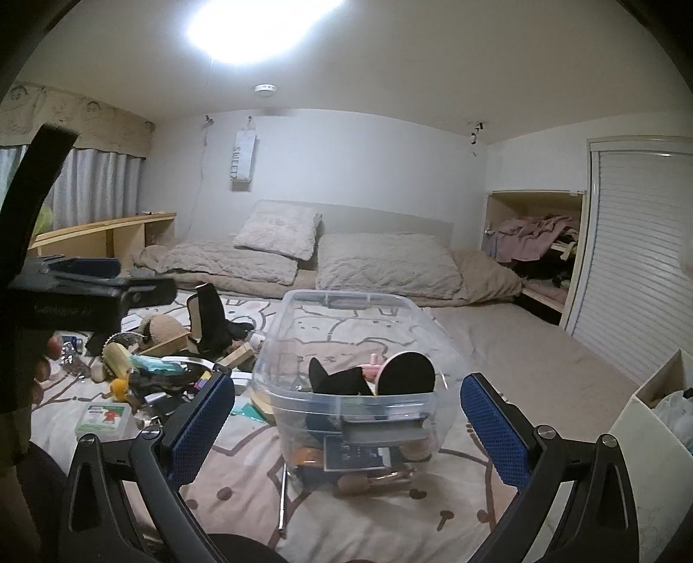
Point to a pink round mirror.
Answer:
(405,373)

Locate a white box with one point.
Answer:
[650, 429]

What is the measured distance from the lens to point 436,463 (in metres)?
0.362

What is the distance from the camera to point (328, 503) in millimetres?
288

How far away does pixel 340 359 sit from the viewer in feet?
2.266

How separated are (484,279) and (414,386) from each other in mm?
1025

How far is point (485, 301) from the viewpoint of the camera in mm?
1186

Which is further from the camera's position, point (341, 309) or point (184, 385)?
point (341, 309)

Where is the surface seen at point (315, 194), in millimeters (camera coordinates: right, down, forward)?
(-187, -577, 1406)

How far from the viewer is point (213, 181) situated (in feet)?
4.312

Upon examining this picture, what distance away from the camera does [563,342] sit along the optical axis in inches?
30.55

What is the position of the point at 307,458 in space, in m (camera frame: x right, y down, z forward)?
(-0.059, 0.230, 0.333)

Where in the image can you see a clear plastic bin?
(347, 347)

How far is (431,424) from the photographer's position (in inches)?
9.90

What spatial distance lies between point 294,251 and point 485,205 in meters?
1.234

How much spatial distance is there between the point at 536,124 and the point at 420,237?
913 mm

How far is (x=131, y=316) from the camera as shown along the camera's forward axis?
0.637m

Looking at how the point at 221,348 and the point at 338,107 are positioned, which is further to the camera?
the point at 338,107

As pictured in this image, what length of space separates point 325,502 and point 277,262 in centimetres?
103.3

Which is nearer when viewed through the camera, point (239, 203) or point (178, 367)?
point (178, 367)

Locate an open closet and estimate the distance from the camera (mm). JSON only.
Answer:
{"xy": [537, 243], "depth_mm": 1051}
